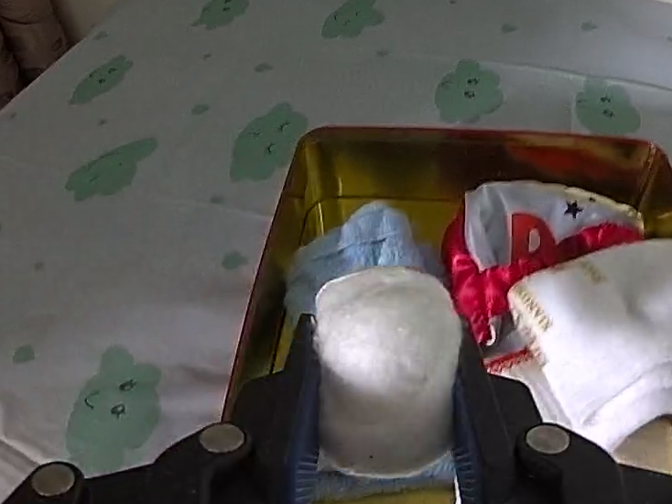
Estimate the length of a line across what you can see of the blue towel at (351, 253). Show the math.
True span ≈ 5.3 cm
Endpoints: (287, 275), (413, 234)
Span in the image = √((413 - 287)² + (275 - 234)²) = 133 px
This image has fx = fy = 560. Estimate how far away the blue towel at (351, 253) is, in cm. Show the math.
Depth = focal length · true span / span in the image = 560 · 5.3 / 133 = 22.3 cm
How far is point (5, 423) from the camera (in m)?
0.198
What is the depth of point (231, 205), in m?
0.303
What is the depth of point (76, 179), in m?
0.325
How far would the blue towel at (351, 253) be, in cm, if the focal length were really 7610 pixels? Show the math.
Depth = focal length · true span / span in the image = 7610 · 5.3 / 133 = 303.3 cm
